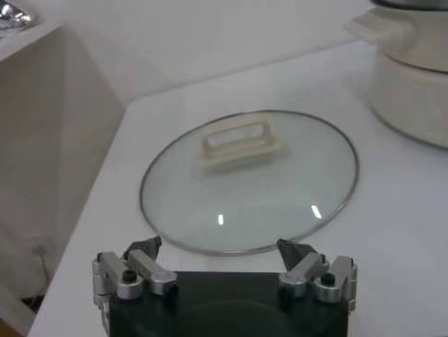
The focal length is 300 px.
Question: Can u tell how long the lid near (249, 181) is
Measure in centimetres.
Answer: Best guess, 27.0 centimetres.

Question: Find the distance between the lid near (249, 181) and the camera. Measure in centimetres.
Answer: Roughly 37.3 centimetres from the viewpoint.

